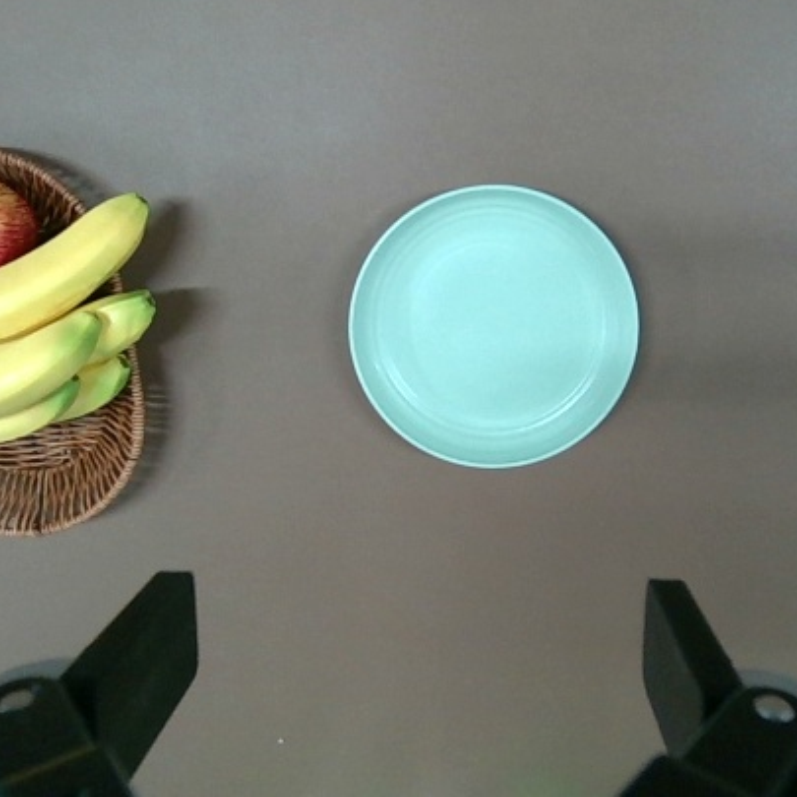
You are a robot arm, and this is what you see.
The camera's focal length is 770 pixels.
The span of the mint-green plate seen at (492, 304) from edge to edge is 20.0 cm.
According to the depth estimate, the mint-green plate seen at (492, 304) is 54.2 cm from the camera.
